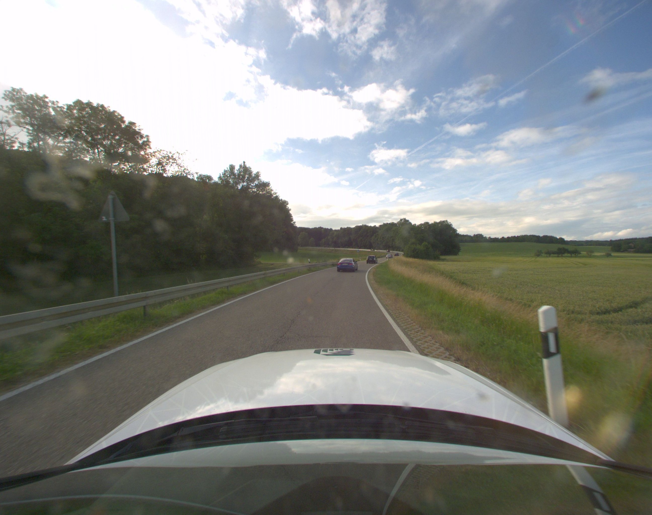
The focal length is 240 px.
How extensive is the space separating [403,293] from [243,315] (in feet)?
20.7

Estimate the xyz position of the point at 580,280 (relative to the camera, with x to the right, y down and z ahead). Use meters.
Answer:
(29.64, 2.84, 28.95)

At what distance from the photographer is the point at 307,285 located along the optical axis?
42.9 feet

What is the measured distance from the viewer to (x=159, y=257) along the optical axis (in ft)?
120

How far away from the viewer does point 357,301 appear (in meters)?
8.34

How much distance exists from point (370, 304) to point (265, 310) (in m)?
3.29

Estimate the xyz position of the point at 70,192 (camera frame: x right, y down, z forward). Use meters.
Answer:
(-34.57, -8.30, 32.40)

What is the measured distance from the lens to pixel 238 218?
141 ft

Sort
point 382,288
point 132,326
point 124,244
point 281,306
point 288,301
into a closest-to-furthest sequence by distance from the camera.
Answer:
point 132,326 < point 281,306 < point 288,301 < point 382,288 < point 124,244

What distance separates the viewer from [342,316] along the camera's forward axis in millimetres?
6208

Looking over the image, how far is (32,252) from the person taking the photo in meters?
26.5

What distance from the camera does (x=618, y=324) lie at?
12.9 meters

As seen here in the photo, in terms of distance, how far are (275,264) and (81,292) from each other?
29.8 metres

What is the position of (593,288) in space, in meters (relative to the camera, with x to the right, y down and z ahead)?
(24.88, 3.01, 23.06)

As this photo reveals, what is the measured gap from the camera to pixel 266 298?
28.7 ft

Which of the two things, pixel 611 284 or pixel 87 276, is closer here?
pixel 611 284

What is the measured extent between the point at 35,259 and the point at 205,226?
63.6 feet

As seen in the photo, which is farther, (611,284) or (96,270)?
(96,270)

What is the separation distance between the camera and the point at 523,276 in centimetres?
3324

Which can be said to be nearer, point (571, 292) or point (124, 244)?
point (571, 292)

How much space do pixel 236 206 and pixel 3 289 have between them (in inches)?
1054

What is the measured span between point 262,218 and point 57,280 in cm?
2695

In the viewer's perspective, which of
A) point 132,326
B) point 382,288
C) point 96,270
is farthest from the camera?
point 96,270
